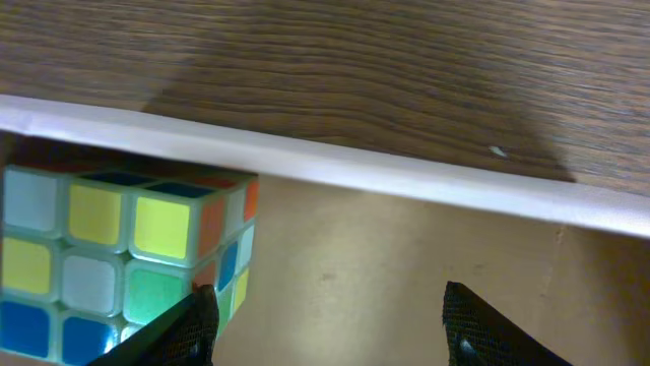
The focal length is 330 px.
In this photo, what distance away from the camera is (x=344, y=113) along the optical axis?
13.4 centimetres

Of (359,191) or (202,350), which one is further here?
(359,191)

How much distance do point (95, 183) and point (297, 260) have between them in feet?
0.26

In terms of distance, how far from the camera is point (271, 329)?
149mm

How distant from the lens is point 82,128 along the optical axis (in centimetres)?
10.8

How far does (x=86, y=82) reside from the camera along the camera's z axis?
0.14 m

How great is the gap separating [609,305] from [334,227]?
11.7 cm

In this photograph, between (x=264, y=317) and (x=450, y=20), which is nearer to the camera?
(x=450, y=20)

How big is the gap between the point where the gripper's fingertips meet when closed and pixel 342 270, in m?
0.05

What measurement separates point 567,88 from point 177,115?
15.7 centimetres

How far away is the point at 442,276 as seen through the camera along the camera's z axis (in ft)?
0.45

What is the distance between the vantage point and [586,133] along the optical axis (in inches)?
4.96

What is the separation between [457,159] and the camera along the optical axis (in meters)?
0.13

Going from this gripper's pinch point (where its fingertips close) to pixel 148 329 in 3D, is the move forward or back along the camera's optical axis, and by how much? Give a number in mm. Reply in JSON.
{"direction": "back", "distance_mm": 28}

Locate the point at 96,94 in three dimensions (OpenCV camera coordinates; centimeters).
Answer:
(-9.9, -3.9, 14.4)

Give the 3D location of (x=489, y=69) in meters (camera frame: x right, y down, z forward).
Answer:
(0.064, -0.043, 0.126)

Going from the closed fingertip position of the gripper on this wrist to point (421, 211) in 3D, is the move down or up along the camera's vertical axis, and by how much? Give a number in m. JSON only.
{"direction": "up", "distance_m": 0.023}

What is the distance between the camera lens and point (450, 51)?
127mm

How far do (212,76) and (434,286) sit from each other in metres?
0.13

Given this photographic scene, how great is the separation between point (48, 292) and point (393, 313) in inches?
4.89

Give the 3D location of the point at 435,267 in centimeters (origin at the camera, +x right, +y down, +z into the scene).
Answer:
(4.7, 3.6, 13.7)

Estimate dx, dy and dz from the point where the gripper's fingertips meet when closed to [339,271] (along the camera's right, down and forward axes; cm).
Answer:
(0.8, 0.4, 4.7)

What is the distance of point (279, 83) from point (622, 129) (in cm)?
13.4

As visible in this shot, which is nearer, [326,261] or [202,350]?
[202,350]

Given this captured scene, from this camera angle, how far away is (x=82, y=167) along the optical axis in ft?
0.37
